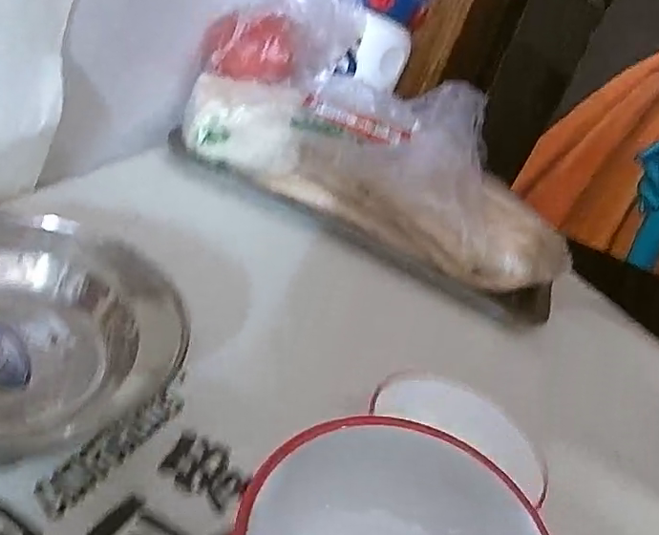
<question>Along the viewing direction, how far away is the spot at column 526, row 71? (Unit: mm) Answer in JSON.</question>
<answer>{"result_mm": 862}</answer>
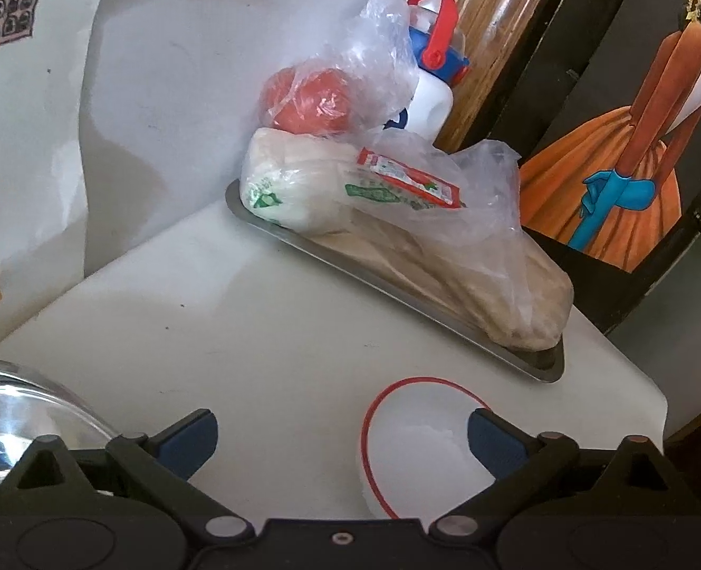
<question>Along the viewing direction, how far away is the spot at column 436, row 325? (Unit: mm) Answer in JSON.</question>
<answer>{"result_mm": 283}</answer>
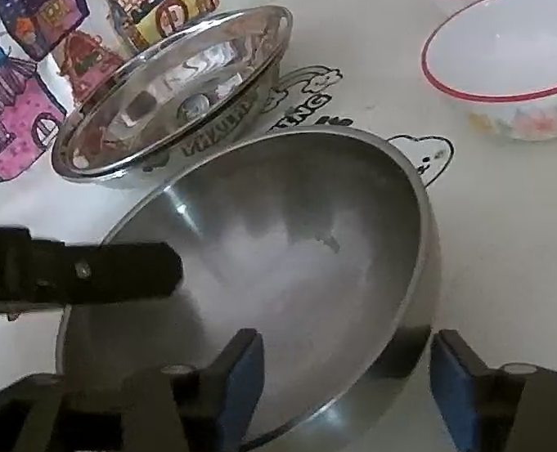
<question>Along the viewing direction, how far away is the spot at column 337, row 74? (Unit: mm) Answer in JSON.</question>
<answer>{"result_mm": 337}</answer>
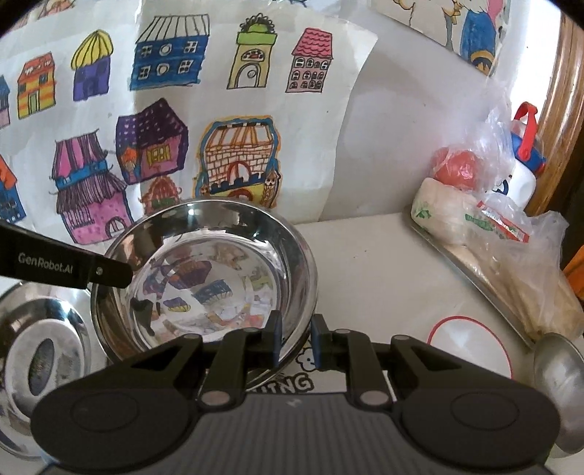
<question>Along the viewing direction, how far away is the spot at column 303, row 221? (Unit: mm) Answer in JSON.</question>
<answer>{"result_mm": 303}</answer>
